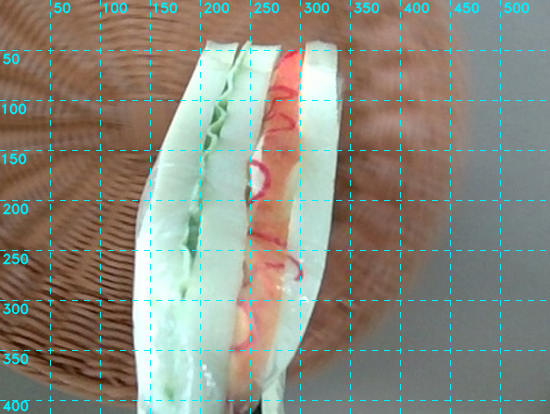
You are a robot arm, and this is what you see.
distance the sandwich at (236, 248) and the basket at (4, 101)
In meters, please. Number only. 0.223
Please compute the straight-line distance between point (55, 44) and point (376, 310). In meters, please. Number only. 0.214
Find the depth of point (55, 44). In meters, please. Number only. 0.293
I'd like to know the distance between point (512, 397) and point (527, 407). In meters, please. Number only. 0.012
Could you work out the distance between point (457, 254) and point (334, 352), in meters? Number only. 0.098
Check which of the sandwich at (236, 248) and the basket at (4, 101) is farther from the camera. basket
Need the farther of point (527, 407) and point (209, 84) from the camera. point (527, 407)
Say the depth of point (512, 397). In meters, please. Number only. 0.353
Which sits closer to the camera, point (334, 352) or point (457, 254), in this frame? point (334, 352)
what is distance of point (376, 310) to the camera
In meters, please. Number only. 0.278
